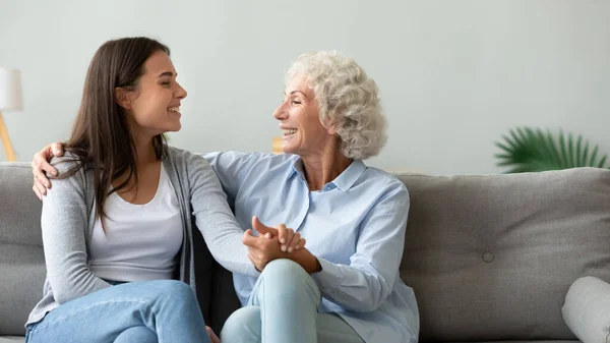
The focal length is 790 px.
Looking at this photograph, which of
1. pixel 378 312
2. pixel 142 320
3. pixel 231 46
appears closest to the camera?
pixel 142 320

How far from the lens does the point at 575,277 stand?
2297mm

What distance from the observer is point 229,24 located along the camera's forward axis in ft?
17.0

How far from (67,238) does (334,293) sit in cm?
67

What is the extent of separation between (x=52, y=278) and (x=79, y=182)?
26 centimetres

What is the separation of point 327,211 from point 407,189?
253 millimetres

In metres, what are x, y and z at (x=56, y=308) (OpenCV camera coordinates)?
(-0.60, 0.33, 1.89)

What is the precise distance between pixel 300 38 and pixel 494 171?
61.4 inches

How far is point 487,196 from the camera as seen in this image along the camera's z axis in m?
2.36

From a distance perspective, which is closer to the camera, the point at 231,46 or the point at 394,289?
the point at 394,289

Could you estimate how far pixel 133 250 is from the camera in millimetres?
2062

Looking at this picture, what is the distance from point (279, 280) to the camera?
66.5 inches

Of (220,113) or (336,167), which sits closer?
(336,167)

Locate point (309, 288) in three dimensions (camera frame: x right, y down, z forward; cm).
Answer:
(1, 26, 174)

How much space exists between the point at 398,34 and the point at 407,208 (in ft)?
10.5

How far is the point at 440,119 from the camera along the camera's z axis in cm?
521

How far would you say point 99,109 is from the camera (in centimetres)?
210

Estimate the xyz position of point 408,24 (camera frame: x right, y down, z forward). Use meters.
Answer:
(0.68, -0.96, 5.18)

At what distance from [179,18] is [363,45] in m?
1.22

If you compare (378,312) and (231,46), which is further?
(231,46)

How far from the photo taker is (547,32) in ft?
17.2

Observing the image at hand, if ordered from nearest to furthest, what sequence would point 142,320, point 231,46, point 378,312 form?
point 142,320 < point 378,312 < point 231,46

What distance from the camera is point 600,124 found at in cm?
530
